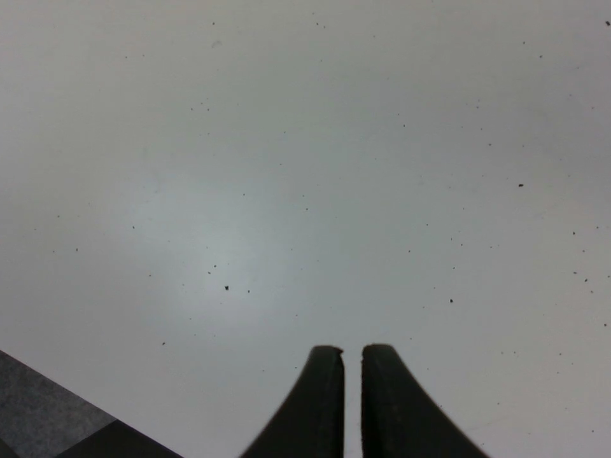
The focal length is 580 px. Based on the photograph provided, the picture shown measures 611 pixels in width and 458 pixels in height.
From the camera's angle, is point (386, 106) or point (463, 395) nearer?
point (463, 395)

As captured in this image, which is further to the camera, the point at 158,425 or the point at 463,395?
the point at 158,425

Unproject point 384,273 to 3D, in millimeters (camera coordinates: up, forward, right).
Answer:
(-22, 281, 39)

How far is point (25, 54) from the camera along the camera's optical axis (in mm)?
394

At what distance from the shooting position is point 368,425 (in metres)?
0.102

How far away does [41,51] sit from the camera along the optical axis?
39.0cm

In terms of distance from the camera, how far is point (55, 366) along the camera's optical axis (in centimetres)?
33.1

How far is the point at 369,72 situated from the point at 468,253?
0.366 feet

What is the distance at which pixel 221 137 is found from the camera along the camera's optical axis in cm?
32.9

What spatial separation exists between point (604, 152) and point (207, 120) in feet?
0.685

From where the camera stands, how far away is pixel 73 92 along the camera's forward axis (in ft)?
1.220

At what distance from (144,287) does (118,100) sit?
11.8cm

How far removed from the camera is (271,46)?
33.4 cm

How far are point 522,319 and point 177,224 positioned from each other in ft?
0.615

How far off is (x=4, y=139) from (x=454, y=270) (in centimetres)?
29.5

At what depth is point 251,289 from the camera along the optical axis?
302mm

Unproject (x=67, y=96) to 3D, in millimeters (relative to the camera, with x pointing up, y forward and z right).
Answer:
(83, 373, -149)

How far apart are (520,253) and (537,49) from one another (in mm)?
103

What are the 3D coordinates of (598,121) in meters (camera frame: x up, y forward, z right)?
(0.050, 0.266, 0.137)

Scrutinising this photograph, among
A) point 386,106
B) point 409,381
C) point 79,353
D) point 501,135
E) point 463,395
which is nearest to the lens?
point 409,381

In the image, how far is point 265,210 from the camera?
0.310 m

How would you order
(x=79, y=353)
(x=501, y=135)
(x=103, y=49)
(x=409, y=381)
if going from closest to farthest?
(x=409, y=381) < (x=501, y=135) < (x=79, y=353) < (x=103, y=49)

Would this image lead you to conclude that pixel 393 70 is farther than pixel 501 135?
Yes
